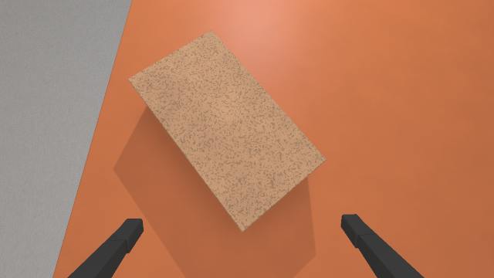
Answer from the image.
Measured at the fingertips, my distance to the spot at pixel <244, 53> is 12.3 inches.
Measured at the fingertips, my distance to the box at <227, 127> is 6.3 inches.
Measured at the fingertips, my distance to the spot at pixel <147, 269> is 9.1 inches.
Measured at the fingertips, my distance to the spot at pixel <471, 229> is 14.8 inches.
